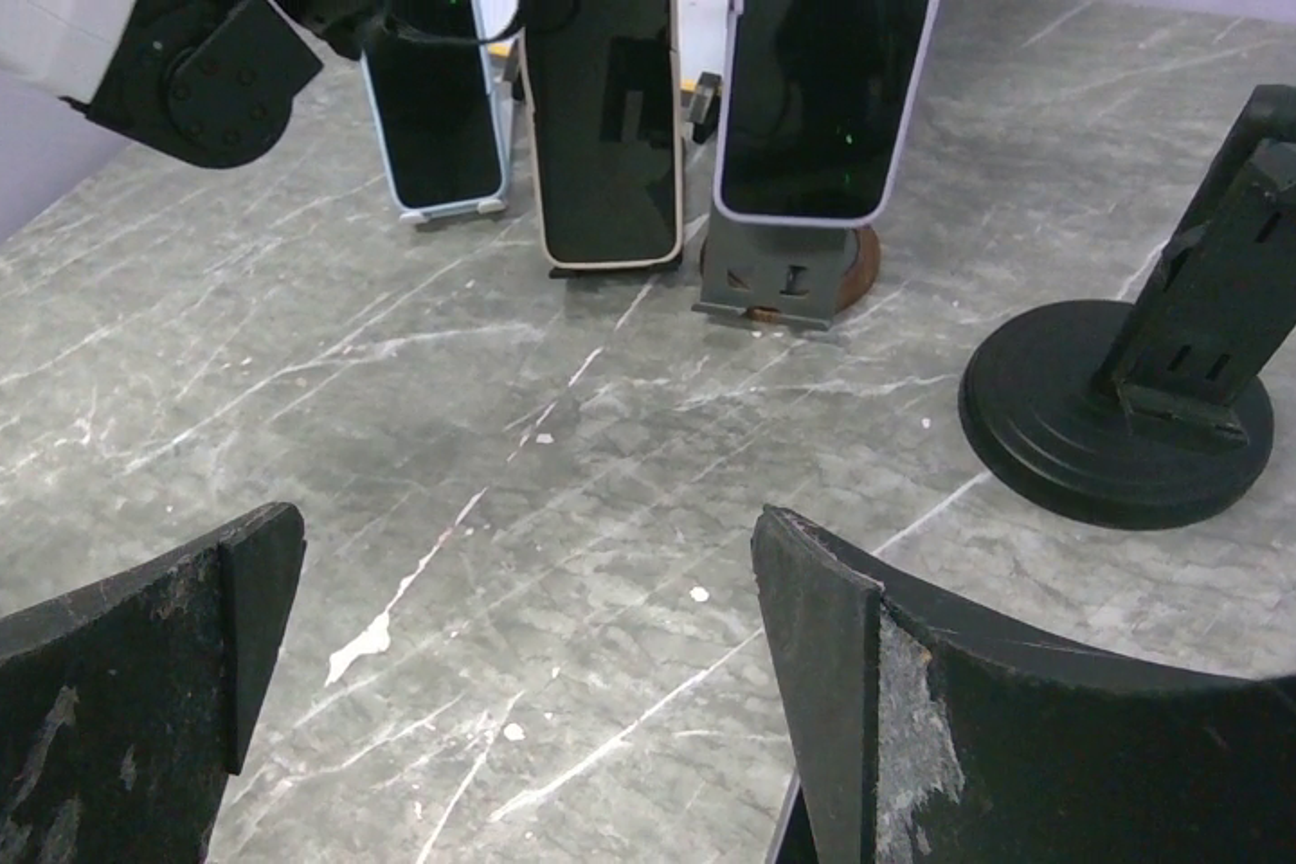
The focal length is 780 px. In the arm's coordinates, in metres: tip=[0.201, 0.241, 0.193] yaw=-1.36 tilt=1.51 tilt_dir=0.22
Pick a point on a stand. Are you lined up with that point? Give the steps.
Stand: at (787, 274)
Going straight down, the gripper lands at: (645, 766)
Offset right in the image ≈ 0.089 m
Offset up in the image ≈ 0.217 m
Image right, in the arm's axes = (cos(yaw), sin(yaw)) = (cos(-1.36), sin(-1.36)) = (0.209, -0.978)
Image up, in the arm's axes = (-sin(yaw), cos(yaw)) = (0.978, 0.209)
Move = offset right × image right + offset up × image up = 0.089 × (0.209, -0.978) + 0.217 × (0.978, 0.209) = (0.231, -0.042) m
Goal = tip + move = (0.201, 0.241) + (0.231, -0.042) = (0.432, 0.199) m
Distance to move = √(0.231² + (-0.042)²) = 0.235 m
Lined up (within 0.02 m)? 0.235 ≥ 0.02, so no
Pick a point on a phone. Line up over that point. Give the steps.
Phone: at (823, 99)
Going straight down, the gripper lands at: (645, 766)
Offset right in the image ≈ 0.104 m
Offset up in the image ≈ 0.223 m
Image right, in the arm's axes = (cos(yaw), sin(yaw)) = (cos(-1.36), sin(-1.36)) = (0.209, -0.978)
Image up, in the arm's axes = (-sin(yaw), cos(yaw)) = (0.978, 0.209)
Move = offset right × image right + offset up × image up = 0.104 × (0.209, -0.978) + 0.223 × (0.978, 0.209) = (0.240, -0.055) m
Goal = tip + move = (0.201, 0.241) + (0.240, -0.055) = (0.441, 0.186) m
Distance to move = √(0.240² + (-0.055)²) = 0.246 m
Lined up already (within 0.02 m)? 0.246 ≥ 0.02, so no
